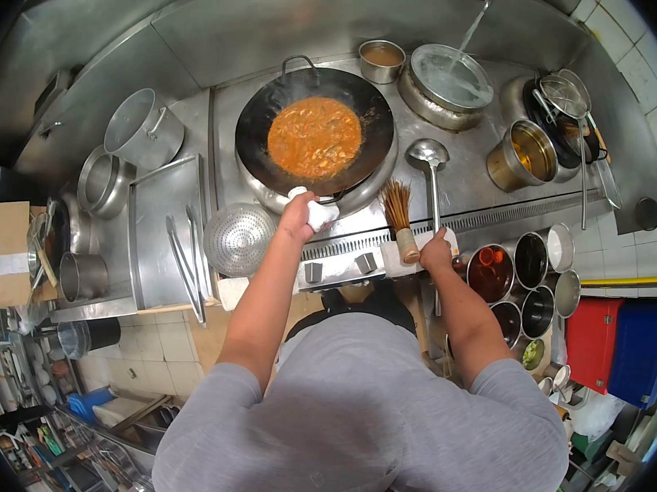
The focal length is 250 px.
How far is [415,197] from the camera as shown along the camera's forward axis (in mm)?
838

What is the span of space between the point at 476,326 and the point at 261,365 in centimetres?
37.9

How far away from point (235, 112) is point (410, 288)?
4.566 ft

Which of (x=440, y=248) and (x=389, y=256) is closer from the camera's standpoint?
(x=440, y=248)

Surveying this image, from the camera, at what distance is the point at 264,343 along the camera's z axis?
39.3 cm

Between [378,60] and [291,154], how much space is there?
55.3 cm

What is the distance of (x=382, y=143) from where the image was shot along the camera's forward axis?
663mm

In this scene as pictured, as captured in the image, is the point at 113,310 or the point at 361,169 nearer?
the point at 361,169

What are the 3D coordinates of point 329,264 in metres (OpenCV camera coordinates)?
(0.003, 0.056, 0.748)

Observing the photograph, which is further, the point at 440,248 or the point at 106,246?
the point at 106,246

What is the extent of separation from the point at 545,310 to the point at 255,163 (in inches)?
42.71

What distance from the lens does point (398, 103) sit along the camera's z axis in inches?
34.34

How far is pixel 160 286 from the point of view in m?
0.776

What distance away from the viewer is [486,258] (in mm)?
630

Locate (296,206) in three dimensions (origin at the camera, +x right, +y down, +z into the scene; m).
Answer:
(-0.068, -0.085, 0.538)

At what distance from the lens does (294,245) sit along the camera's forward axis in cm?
51.9

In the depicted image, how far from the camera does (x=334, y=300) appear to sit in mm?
1454

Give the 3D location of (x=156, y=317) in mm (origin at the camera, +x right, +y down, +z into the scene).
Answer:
(-1299, 546, 1535)

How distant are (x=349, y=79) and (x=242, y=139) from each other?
1.218 feet

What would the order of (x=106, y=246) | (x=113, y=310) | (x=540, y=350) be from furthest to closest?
(x=106, y=246) → (x=113, y=310) → (x=540, y=350)

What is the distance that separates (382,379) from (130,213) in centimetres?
107.4

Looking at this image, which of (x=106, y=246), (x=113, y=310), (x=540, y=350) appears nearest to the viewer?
(x=540, y=350)

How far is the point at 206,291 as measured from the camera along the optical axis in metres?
0.744
